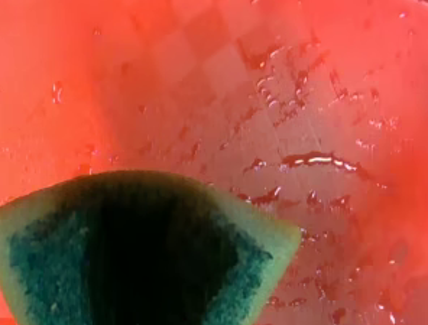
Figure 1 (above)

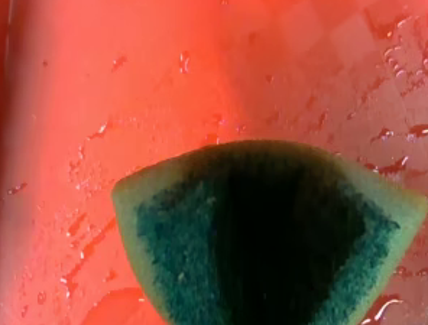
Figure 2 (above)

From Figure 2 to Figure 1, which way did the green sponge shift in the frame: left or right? left
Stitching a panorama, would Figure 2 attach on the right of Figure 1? no
